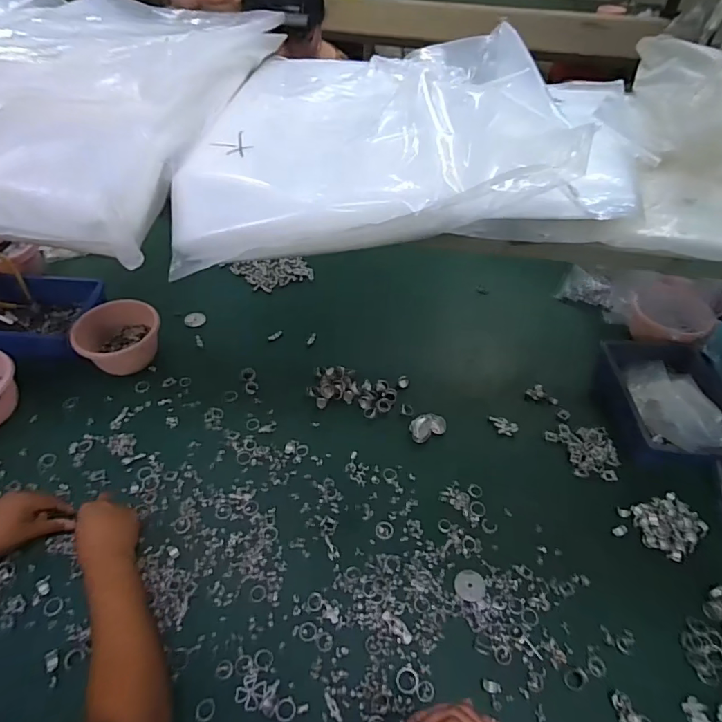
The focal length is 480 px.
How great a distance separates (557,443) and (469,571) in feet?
0.930

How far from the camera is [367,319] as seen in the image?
1.016 metres

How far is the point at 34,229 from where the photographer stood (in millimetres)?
449

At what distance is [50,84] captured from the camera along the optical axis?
452 millimetres

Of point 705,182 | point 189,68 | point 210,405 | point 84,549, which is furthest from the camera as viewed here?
point 210,405

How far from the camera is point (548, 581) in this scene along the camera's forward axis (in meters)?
0.674

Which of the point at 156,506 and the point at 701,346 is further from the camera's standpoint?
the point at 701,346

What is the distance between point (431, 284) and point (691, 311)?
51.8cm

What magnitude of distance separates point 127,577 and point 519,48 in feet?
2.507

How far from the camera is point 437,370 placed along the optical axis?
3.022 ft

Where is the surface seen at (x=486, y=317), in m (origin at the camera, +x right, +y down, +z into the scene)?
(0.294, -0.103, 1.127)

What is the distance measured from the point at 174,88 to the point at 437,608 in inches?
27.70

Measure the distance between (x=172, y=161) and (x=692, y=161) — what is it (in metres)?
0.508

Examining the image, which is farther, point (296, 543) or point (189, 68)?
point (296, 543)

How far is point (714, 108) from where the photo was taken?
1.714 feet

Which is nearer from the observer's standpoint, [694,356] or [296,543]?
[296,543]

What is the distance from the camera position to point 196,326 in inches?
39.59

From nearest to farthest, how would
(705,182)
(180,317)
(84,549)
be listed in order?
(705,182) < (84,549) < (180,317)

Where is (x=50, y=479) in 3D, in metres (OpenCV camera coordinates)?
(-0.487, 0.186, 0.755)

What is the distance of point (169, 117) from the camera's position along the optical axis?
49.5cm

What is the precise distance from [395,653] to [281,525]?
23.2 centimetres

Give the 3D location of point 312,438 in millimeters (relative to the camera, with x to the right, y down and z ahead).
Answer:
(-82, 132, 822)

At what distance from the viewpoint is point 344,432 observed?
0.830 metres
